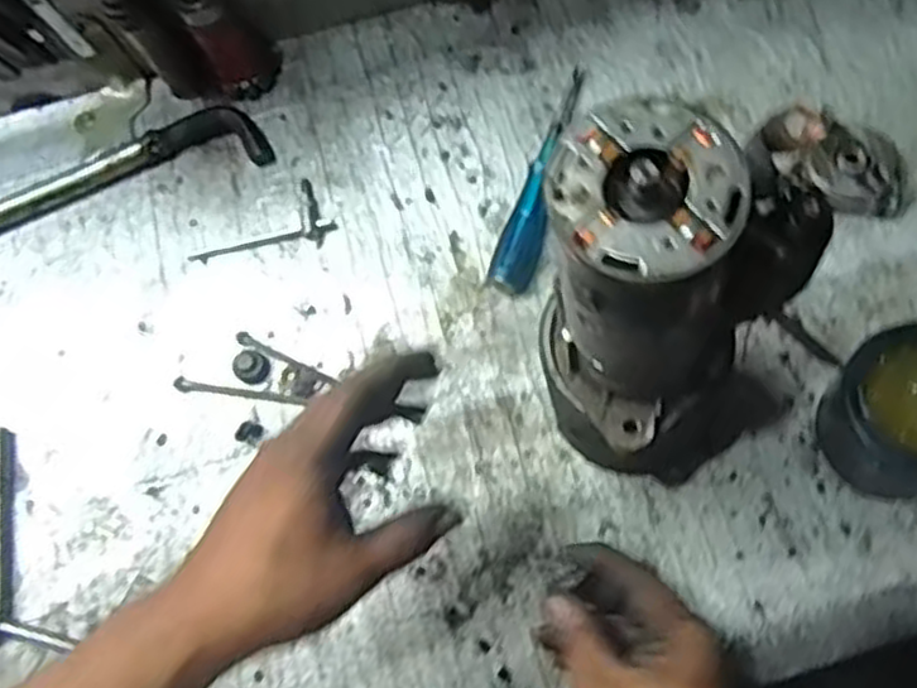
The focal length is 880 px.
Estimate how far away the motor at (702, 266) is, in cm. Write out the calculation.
Opposite edges: (678, 100), (678, 481)
Physical span ≈ 17.5 cm
Span in pixels = 481 - 100 = 381 px
Distance from the camera = focal length × physical span / span in pixels = 880 × 17.5 / 381 = 40.4 cm
